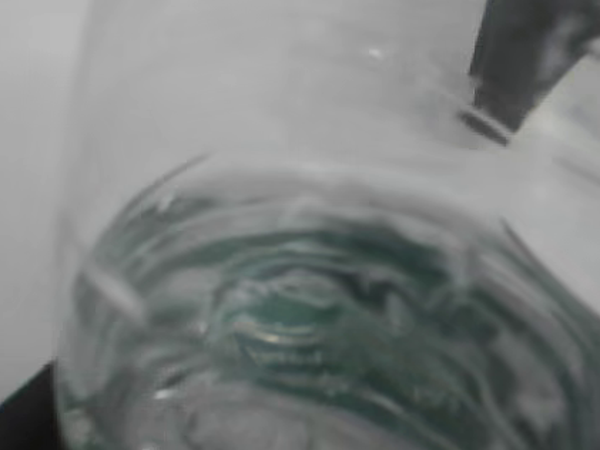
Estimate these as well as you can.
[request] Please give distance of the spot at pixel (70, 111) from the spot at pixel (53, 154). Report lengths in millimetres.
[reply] 42 mm
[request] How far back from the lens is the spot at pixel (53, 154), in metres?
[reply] 0.275 m
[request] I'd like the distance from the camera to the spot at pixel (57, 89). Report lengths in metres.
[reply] 0.326 m
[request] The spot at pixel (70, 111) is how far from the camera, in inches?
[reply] 12.2 in
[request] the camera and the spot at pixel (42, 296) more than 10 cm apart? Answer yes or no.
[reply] yes
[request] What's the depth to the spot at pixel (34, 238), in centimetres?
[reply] 22.8 cm
